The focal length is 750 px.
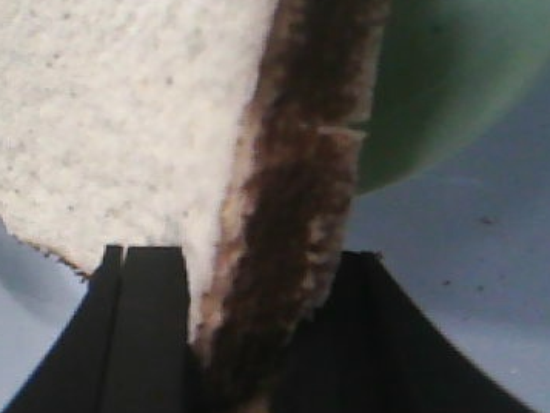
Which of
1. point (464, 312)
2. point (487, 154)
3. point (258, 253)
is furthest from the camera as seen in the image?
point (464, 312)

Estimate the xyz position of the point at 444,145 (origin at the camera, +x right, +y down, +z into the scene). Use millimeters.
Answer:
(31, -11, 138)

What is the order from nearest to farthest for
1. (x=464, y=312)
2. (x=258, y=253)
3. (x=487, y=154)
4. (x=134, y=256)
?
(x=258, y=253) < (x=134, y=256) < (x=487, y=154) < (x=464, y=312)

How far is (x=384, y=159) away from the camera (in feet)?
0.467

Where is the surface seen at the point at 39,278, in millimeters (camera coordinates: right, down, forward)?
(-79, 24, 254)

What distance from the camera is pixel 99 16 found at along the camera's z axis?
12.6cm

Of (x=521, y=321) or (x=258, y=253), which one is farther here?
(x=521, y=321)

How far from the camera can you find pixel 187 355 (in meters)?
0.091

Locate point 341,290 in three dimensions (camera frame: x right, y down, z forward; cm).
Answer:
(0.9, 1.1, 10.3)

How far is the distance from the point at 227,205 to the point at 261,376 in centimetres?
2.3

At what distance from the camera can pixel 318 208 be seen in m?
0.088

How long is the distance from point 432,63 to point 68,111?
6.6 cm

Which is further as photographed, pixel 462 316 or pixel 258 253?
pixel 462 316

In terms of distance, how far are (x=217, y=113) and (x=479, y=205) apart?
0.058m

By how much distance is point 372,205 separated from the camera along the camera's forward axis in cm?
15.7

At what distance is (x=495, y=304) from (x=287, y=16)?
3.74 inches

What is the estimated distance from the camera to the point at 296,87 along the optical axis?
81 mm

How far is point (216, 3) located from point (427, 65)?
0.128 ft

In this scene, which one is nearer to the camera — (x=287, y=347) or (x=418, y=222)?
(x=287, y=347)

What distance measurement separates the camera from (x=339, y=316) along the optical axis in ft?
0.325

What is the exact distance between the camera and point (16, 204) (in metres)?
0.159

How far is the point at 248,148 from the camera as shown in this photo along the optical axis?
0.271 ft
